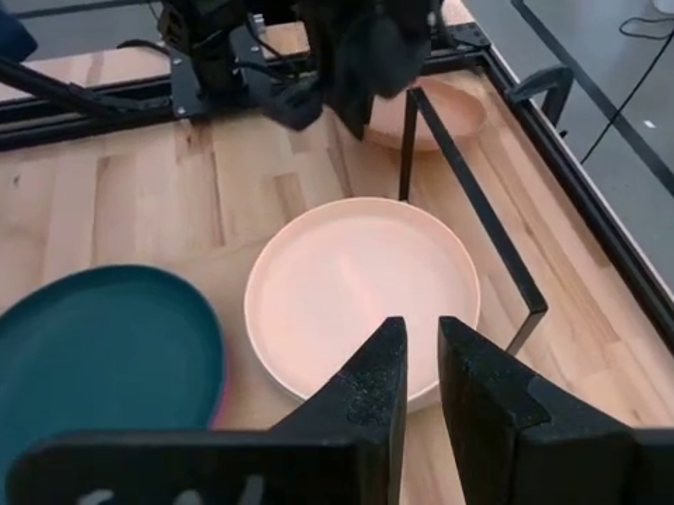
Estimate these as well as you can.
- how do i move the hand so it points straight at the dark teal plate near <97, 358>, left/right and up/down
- Move the gripper 9.2 inches left and 5.6 inches down.
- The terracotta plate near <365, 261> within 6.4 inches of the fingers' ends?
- no
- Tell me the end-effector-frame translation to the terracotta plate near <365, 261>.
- In the gripper's own frame, the offset from the fingertips to the terracotta plate near <365, 261> is 1.1 inches left, 3.8 inches down and 11.5 inches forward.
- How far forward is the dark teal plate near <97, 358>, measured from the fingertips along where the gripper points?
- Estimated 8.1 inches.
